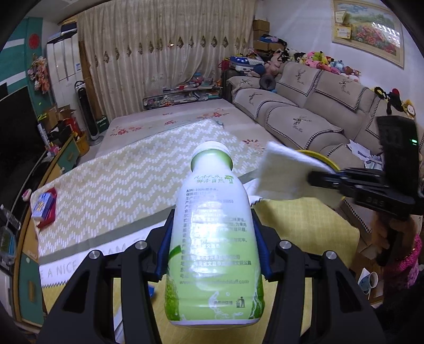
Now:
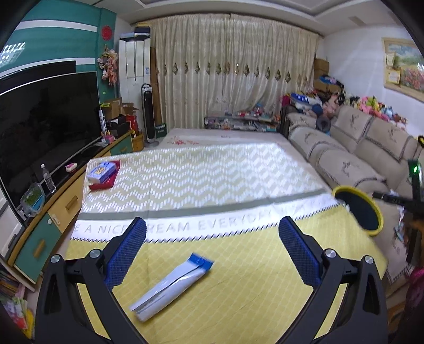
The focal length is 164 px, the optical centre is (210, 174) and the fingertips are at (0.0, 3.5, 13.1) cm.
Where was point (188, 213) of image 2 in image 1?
[124, 232]
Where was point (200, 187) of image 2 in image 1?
[130, 196]
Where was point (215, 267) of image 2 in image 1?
[159, 289]
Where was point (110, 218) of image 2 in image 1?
[61, 257]
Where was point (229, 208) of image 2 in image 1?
[163, 215]
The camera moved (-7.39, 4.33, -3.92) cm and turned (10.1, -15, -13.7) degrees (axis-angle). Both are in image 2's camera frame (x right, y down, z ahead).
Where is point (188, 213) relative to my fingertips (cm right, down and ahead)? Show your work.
Same point in image 1: (124, 232)
Lens distortion: too large to triangulate
Estimated depth ≈ 30.4 cm
Right of the camera ≈ -4.1 cm
Down from the camera ≈ 7.5 cm
From the fingertips = (right, down, depth) - fingertips = (-4.1, 7.5, 30.4) - (0.0, 3.5, 13.1) = (-4.1, 4.0, 17.3) cm
Between the fingers? no
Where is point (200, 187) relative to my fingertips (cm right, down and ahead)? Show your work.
Same point in image 1: (130, 196)
Lens distortion: too large to triangulate
Estimated depth ≈ 37.6 cm
Right of the camera = (x - centre x) × depth / focal length = (200 - 210) × 37.6 / 164 = -2.3 cm
Down from the camera = (y - centre y) × depth / focal length = (187 - 174) × 37.6 / 164 = 3.0 cm
From the fingertips = (right, down, depth) - fingertips = (-2.3, 3.0, 37.6) - (0.0, 3.5, 13.1) = (-2.3, -0.5, 24.5) cm
Between the fingers? no
